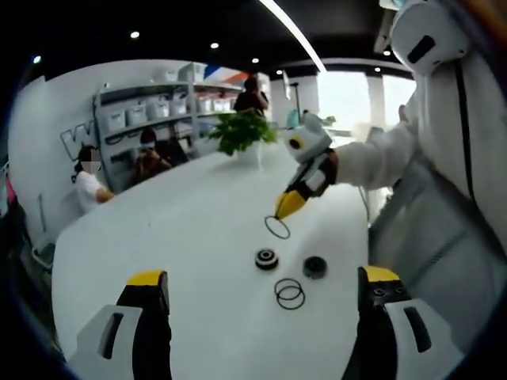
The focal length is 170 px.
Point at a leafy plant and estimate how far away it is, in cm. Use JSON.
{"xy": [236, 131], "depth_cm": 80.9}
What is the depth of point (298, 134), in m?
0.274
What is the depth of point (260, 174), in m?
0.748
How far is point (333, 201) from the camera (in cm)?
47.0
